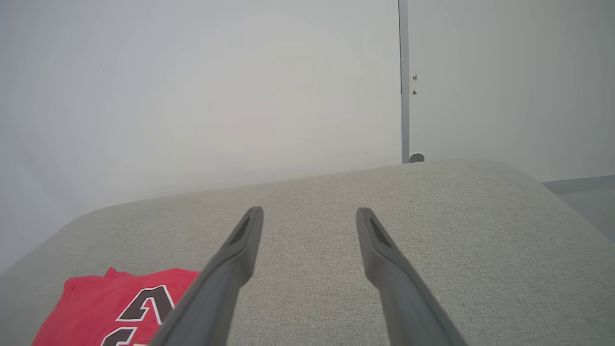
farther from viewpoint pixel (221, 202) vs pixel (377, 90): pixel (377, 90)
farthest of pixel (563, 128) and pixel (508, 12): pixel (563, 128)
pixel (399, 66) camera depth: 581 millimeters
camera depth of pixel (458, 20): 584 millimeters
